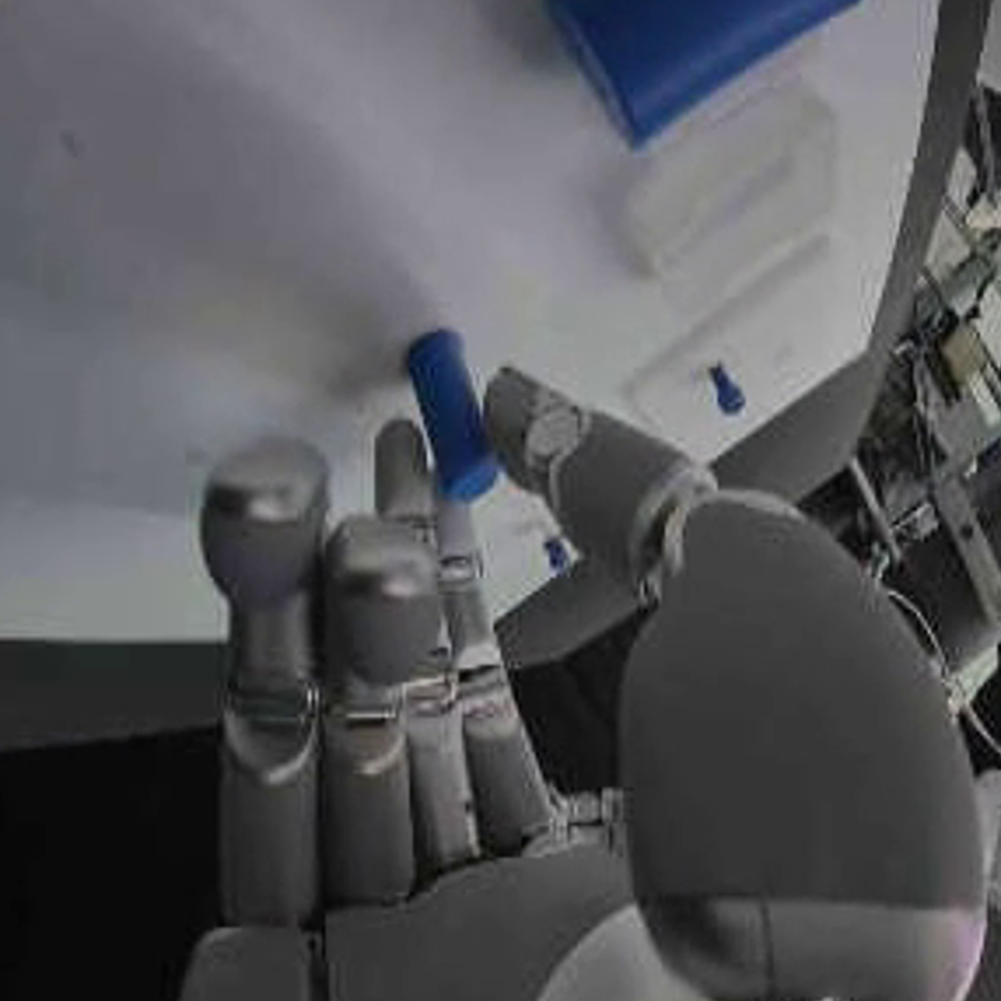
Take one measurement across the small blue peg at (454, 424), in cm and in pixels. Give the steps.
Real size: about 4.3 cm
Edge pixels: (428, 332), (475, 497)
Apparent size = sqrt((475 - 428)^2 + (497 - 332)^2) = 172 px
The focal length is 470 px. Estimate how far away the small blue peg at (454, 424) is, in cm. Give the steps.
Depth = focal length * real size / apparent size = 470 * 4.3 / 172 = 11.8 cm
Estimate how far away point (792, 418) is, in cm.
35.9
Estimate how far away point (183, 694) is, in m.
0.257
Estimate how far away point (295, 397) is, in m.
0.121
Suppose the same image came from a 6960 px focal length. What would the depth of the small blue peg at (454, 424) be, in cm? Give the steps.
Depth = focal length * real size / apparent size = 6960 * 4.3 / 172 = 174.0 cm
